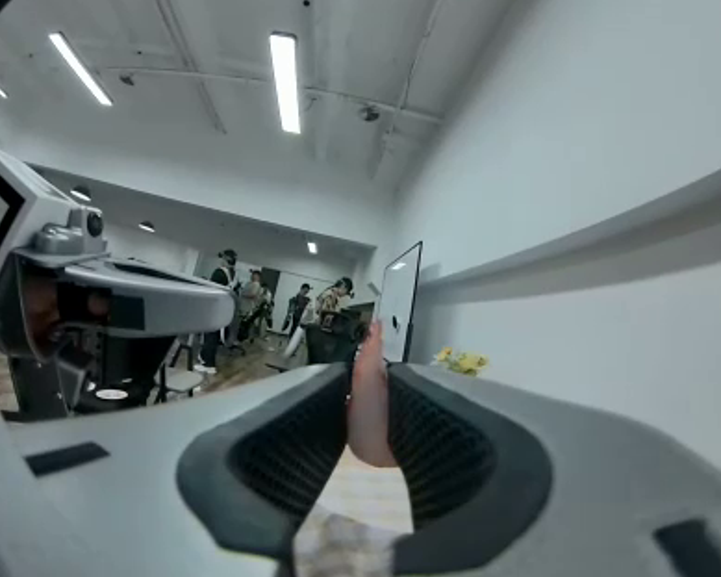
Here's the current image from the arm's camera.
Operator: Pixel (x=310, y=166) is it farther from camera than pixel (x=236, y=60)? Write 1 for yes and 0 for no.
Robot: 1
Operator: Which is closer: pixel (x=555, y=121), pixel (x=429, y=134)? Reply in plain English.
Robot: That would be pixel (x=555, y=121).
Operator: Out of pixel (x=436, y=195) and pixel (x=384, y=240), which is closer in? Reply in plain English.
Robot: Pixel (x=436, y=195), I think.
